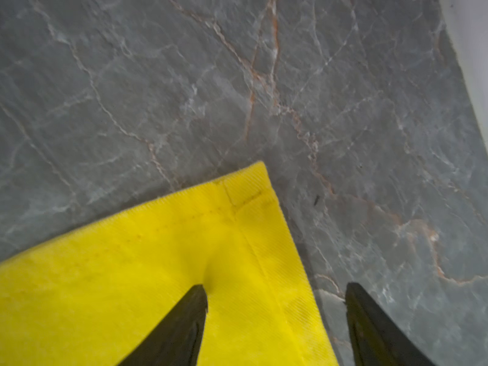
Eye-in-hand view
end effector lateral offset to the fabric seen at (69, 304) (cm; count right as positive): -8.6
